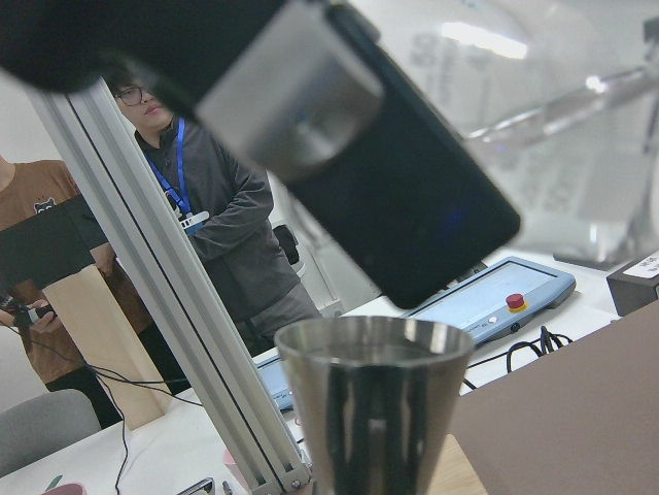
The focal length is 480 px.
1. Answer this for the image: the spot at pixel (589, 400) closer to the camera than the spot at pixel (410, 166)? Return a boolean.
False
2. Answer this for the image: the spot at pixel (75, 21) closer to the camera than the spot at pixel (381, 241)? Return a boolean.
True
3. Answer this for the image: the spot at pixel (30, 438) closer to the camera than the spot at pixel (256, 140)? Return a boolean.
False
4. Give an estimate of the distance between the spot at pixel (410, 166) and the spot at pixel (75, 21).
7.7 cm
5. Give me the range from the camera to the spot at pixel (60, 424).
125.8 cm
6. In three-dimensional space, how far apart are the spot at pixel (381, 241) and the spot at pixel (589, 400)?
44.5 cm
